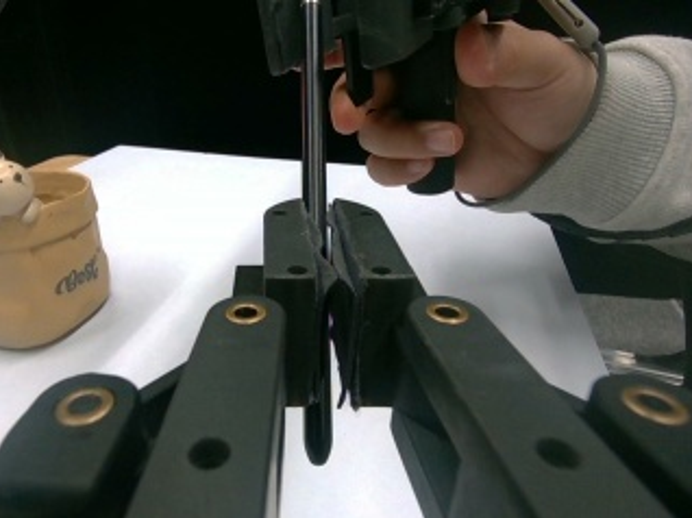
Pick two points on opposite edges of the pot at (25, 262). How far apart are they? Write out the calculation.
True size ≈ 9.8 cm
Edges: (9, 160), (41, 344)
Size in the image = √((41 − 9)² + (344 − 160)²) = 187 px
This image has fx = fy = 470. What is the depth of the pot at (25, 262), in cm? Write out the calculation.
Distance from the camera = focal length × true size ÷ size in the image = 470 × 9.8 ÷ 187 = 24.6 cm
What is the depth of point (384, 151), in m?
0.214
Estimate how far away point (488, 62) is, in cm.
17.5
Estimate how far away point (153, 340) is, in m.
0.265
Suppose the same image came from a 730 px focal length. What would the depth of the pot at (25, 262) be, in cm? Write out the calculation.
Distance from the camera = focal length × true size ÷ size in the image = 730 × 9.8 ÷ 187 = 38.3 cm
